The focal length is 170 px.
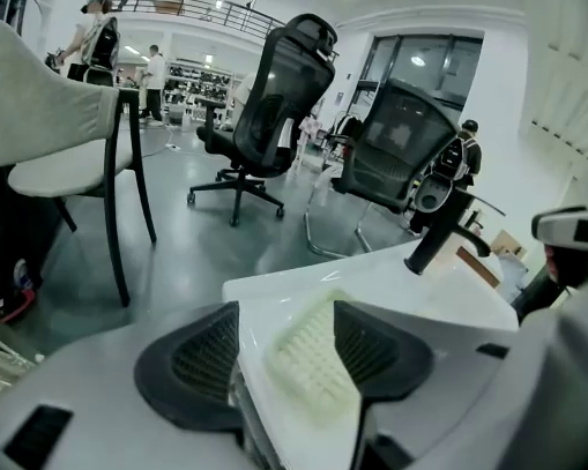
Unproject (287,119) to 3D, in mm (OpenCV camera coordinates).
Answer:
(-33, -582, 766)

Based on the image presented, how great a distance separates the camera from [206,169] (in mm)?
1501

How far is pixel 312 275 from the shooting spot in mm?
219

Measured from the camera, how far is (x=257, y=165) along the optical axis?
0.835 meters

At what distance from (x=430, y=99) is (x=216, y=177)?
1481 millimetres

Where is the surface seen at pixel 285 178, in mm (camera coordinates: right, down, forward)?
(-95, -674, 1997)

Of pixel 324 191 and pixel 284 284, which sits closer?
pixel 284 284

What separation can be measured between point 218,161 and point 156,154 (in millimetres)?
697

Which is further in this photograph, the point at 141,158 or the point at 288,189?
the point at 288,189

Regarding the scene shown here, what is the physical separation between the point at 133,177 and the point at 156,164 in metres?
0.337

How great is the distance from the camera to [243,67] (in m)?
3.572

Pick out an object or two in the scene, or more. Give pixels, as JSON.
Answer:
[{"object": "soap dish", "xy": [309, 366]}]

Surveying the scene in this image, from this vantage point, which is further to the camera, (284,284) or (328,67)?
(328,67)

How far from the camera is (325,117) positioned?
4913 millimetres

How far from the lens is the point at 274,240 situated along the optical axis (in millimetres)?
1015

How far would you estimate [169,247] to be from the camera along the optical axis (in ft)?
2.313

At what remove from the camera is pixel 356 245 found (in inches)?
50.35

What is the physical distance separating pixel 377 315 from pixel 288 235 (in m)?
1.042
